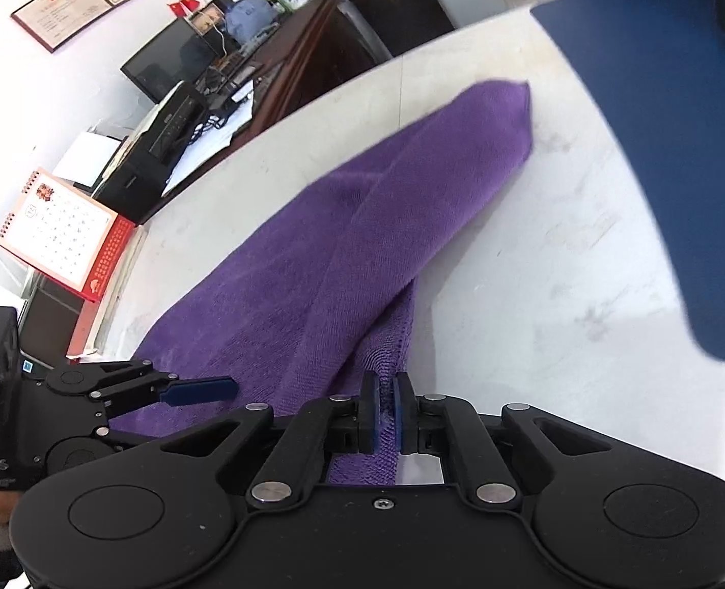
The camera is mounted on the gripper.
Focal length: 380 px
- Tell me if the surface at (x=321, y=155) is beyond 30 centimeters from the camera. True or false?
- True.
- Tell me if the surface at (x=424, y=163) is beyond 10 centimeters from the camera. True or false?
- True.
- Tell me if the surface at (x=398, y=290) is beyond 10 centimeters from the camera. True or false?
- True.
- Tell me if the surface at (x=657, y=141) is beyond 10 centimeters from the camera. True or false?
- True.
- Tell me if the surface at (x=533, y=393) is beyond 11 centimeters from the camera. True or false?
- True.
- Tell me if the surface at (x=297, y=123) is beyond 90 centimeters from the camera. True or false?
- False.
